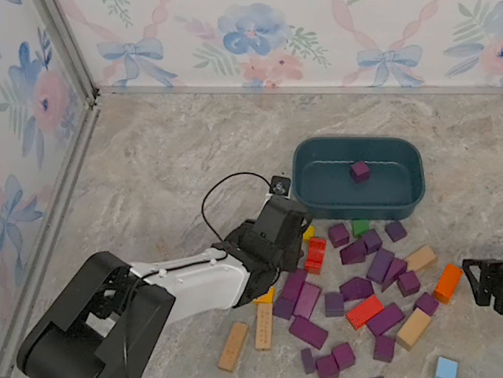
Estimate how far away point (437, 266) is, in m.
0.961
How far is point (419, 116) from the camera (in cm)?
119.5
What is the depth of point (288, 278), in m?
0.939
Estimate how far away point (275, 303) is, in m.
0.907
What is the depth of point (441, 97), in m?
1.224
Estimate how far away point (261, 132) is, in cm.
115.6
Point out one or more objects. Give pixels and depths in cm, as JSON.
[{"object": "red rectangular brick", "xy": [359, 316], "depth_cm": 89.9}, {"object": "purple brick beside red", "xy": [381, 324], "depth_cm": 89.5}, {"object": "natural wood brick", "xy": [415, 326], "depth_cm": 87.4}, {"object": "purple cube front cluster", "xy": [344, 355], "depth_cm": 84.3}, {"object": "purple cube", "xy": [327, 368], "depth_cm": 83.9}, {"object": "natural wood brick", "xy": [424, 257], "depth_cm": 96.3}]
